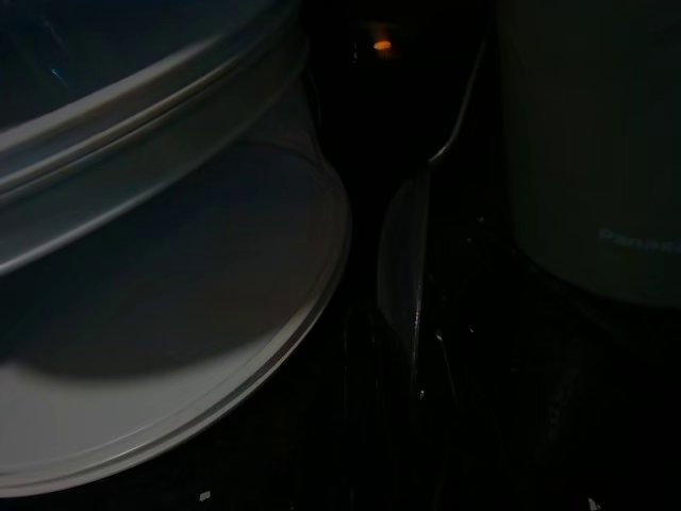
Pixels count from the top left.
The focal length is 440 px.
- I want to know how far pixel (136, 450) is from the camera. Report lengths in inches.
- 6.3 in.
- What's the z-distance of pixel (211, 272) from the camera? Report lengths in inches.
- 8.8 in.
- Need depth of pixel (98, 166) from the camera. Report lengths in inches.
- 4.2 in.
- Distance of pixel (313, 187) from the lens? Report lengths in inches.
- 9.8 in.
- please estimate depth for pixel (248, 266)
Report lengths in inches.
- 8.8 in.
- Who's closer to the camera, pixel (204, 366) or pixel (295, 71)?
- Pixel (295, 71).
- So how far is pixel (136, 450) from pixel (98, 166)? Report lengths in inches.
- 4.3 in.
